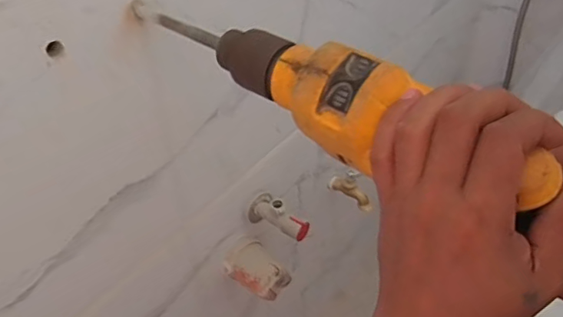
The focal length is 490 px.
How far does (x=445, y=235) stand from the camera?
8.50 inches

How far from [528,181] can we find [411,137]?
0.059 metres

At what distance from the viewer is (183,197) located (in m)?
0.549

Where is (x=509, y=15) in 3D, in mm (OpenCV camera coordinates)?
(471, -293, 987)

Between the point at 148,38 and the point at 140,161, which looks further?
the point at 140,161

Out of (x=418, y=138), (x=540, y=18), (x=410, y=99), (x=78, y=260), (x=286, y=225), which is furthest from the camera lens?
(x=540, y=18)

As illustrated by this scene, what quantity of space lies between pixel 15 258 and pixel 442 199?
0.352 m

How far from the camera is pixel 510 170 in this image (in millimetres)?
206

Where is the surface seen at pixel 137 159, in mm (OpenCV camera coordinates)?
(-132, 2, 468)

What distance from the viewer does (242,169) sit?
618 millimetres

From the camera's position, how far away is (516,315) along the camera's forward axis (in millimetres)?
214

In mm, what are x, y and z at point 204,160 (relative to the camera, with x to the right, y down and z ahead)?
(-85, 3, 557)

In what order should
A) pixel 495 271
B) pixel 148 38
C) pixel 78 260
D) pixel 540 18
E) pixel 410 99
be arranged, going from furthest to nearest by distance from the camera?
pixel 540 18 → pixel 78 260 → pixel 148 38 → pixel 410 99 → pixel 495 271

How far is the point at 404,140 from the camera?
0.236 metres

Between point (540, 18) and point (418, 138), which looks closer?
point (418, 138)

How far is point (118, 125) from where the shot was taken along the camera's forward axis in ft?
1.428

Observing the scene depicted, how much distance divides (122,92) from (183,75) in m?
0.068

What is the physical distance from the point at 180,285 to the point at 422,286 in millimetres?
440

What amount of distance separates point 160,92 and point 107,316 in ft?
0.842

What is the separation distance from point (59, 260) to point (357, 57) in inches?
12.86

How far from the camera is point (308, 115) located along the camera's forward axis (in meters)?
0.285

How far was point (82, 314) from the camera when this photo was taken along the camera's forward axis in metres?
0.504

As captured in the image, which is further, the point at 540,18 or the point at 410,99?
the point at 540,18
